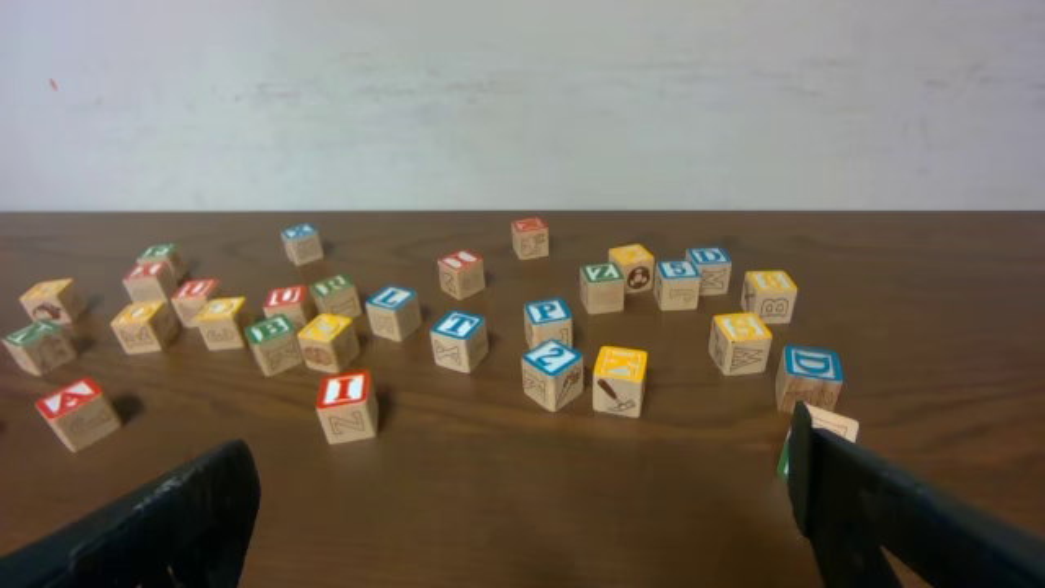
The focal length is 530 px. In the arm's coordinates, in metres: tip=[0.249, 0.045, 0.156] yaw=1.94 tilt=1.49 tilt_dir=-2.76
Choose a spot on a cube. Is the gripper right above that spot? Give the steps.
Cube: at (552, 365)
Going straight down, the gripper lands: below the image
Gap right in the image ≈ 0.009 m
Gap up in the image ≈ 0.204 m
Image right, in the arm's axes = (cos(yaw), sin(yaw)) = (cos(1.94), sin(1.94)) = (-0.361, 0.933)
Image up, in the arm's axes = (-sin(yaw), cos(yaw)) = (-0.933, -0.361)
Move = gap right * image right + gap up * image up = 0.009 * (-0.361, 0.933) + 0.204 * (-0.933, -0.361) = (-0.194, -0.065) m
New position = tip + move = (0.249, 0.045) + (-0.194, -0.065) = (0.055, -0.020) m
Length of the move = sqrt((-0.194)^2 + (-0.065)^2) = 0.205 m
Lined up (within 0.02 m)? 0.205 >= 0.02, so no
